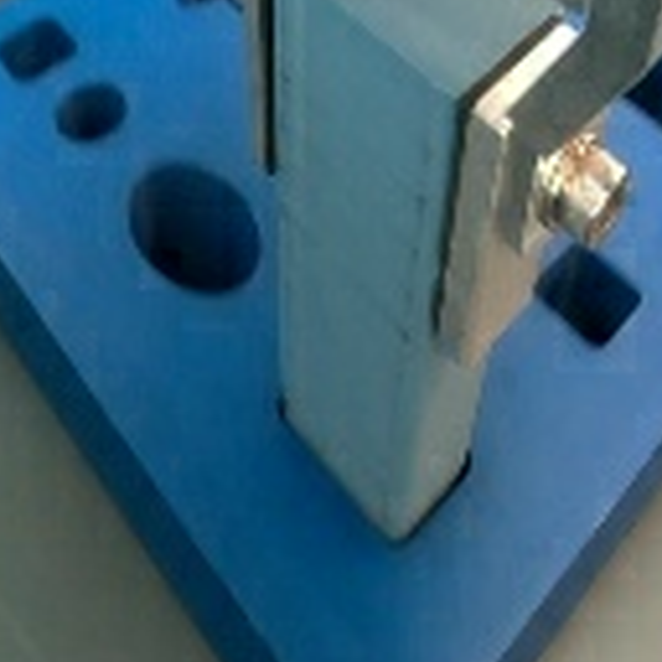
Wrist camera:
A straight line from the surface at (x=64, y=628) to the surface at (x=137, y=126) would be 11.2 cm long.
The surface at (x=468, y=183) and the surface at (x=597, y=411) sit about 9.7 cm from each other.
The surface at (x=416, y=173) sits 12.4 cm from the camera.
